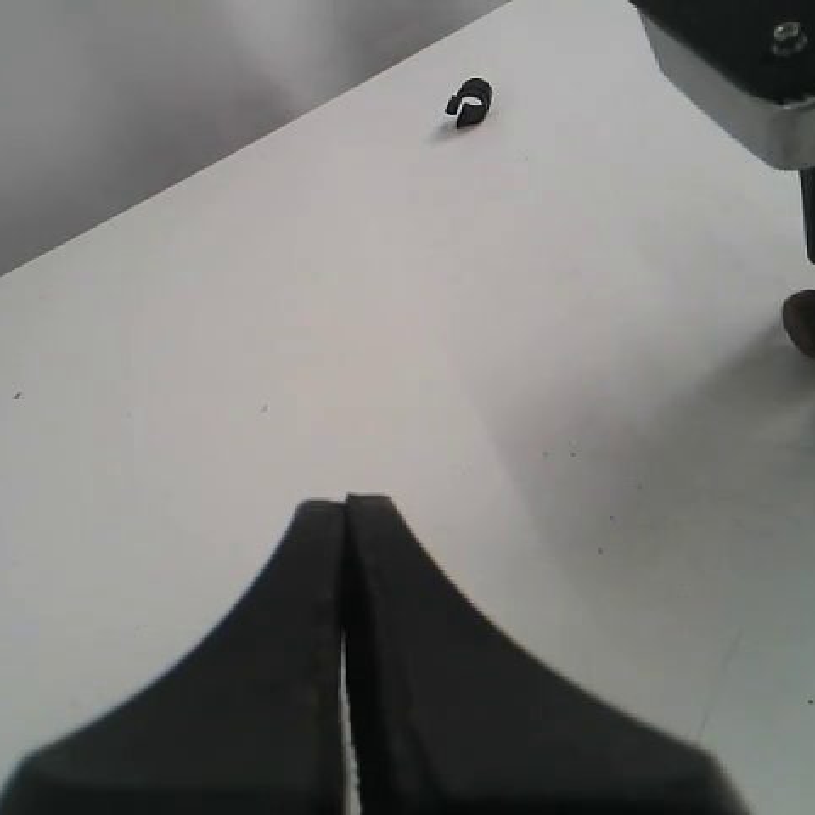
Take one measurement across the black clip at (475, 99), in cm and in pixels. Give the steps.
Real size ≈ 2.6 cm
Endpoints: (459, 116), (490, 85)
Size in pixels = sqrt((490 - 459)^2 + (116 - 85)^2) = 44 px
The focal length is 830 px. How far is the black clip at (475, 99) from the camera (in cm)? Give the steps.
Distance = focal length * real size / size in pixels = 830 * 2.6 / 44 = 49.0 cm
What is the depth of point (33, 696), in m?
0.343
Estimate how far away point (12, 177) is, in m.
0.662
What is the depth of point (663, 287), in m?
0.352
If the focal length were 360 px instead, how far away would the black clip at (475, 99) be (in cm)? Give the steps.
Distance = focal length * real size / size in pixels = 360 * 2.6 / 44 = 21.3 cm
